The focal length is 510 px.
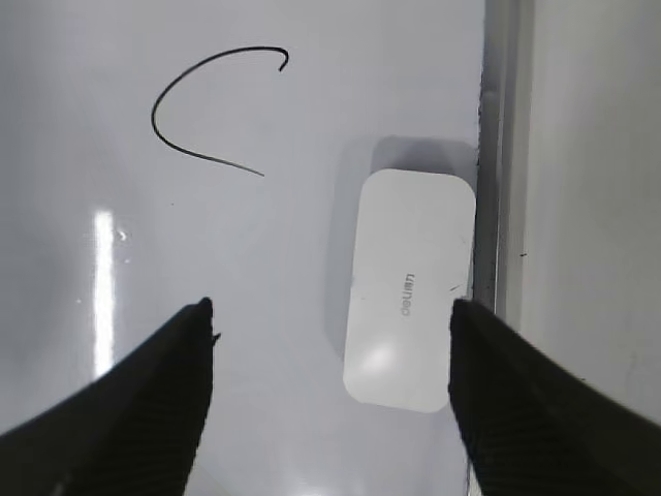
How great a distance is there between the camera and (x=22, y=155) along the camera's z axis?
342mm

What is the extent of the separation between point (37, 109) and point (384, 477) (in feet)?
1.08

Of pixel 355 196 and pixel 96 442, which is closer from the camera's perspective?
pixel 96 442

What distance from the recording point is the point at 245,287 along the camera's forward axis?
327 mm

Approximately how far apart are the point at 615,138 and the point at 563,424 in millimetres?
265

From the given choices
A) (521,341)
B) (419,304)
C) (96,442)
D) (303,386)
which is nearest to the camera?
(96,442)

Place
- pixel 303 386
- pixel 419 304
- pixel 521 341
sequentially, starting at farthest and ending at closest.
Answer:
pixel 303 386 → pixel 419 304 → pixel 521 341

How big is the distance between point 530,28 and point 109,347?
0.33 meters

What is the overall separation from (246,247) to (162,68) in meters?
0.12

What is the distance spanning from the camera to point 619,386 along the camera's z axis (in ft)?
0.99

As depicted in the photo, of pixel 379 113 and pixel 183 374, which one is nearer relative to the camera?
pixel 183 374

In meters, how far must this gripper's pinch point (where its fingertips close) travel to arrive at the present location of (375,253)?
0.16

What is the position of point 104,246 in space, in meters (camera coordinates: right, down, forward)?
(-0.152, 0.011, 0.339)

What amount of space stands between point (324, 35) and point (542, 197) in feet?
0.53

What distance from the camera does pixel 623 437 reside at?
68 millimetres

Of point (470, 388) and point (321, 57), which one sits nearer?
point (470, 388)

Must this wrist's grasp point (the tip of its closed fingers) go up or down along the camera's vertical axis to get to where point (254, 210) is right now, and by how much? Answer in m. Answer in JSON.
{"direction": "up", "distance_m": 0.037}

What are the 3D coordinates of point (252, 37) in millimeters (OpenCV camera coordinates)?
(-49, -117, 310)

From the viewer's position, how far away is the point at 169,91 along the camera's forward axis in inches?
12.67

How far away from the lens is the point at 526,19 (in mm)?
288

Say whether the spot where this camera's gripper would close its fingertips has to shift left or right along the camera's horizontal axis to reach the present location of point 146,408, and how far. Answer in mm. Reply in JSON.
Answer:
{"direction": "left", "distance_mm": 29}

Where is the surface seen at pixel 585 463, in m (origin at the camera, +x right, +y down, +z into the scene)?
(0.030, 0.028, 0.062)

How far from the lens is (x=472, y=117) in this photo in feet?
0.97

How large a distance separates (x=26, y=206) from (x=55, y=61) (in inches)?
3.86

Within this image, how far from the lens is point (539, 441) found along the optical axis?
7.4 centimetres

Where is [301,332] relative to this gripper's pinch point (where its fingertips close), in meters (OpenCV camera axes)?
(-0.019, 0.040, 0.203)

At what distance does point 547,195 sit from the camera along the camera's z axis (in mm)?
297
